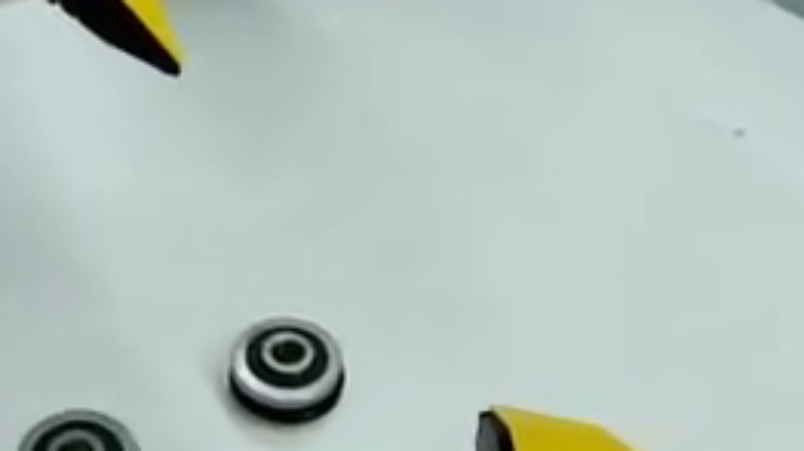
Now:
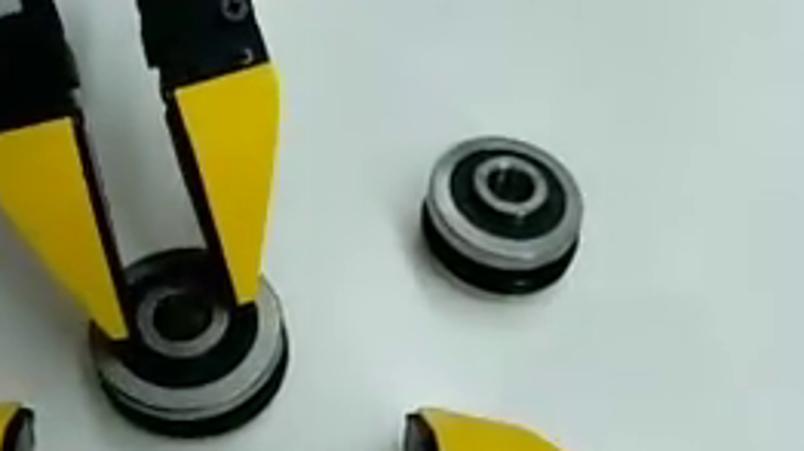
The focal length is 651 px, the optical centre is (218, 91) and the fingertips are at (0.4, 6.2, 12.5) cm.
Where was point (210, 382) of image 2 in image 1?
out of view
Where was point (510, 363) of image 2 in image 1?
out of view
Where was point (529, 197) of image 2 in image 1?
[302, 359]
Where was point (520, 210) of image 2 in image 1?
[296, 368]
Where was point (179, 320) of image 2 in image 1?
out of view
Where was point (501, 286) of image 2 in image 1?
[290, 418]
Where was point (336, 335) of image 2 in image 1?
out of view
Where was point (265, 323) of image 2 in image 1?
out of view
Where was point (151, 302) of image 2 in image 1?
[55, 444]
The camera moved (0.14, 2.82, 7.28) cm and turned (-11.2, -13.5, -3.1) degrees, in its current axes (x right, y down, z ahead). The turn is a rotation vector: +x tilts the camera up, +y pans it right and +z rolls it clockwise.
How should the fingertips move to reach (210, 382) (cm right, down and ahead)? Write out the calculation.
Match in image 1: out of view, so can't triangulate
Estimated depth ≈ 12.3 cm
Right of the camera ≈ -0.2 cm
Down from the camera ≈ 5.9 cm
From the fingertips = (right, down, depth) - fingertips = (-0.2, 5.9, 12.3) - (0.4, 6.2, 12.5) = (-0.6, -0.3, -0.2) cm
Would closing now pinch that exact spot? yes
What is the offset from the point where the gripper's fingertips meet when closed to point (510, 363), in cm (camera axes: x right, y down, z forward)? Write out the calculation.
Match in image 1: out of view, so can't triangulate
Estimated depth ≈ 13.3 cm
Right of the camera ≈ 6.9 cm
Down from the camera ≈ 6.4 cm
From the fingertips = (right, down, depth) - fingertips = (6.9, 6.4, 13.3) - (0.4, 6.2, 12.5) = (6.5, 0.2, 0.8) cm
Would closing now pinch that exact spot? no
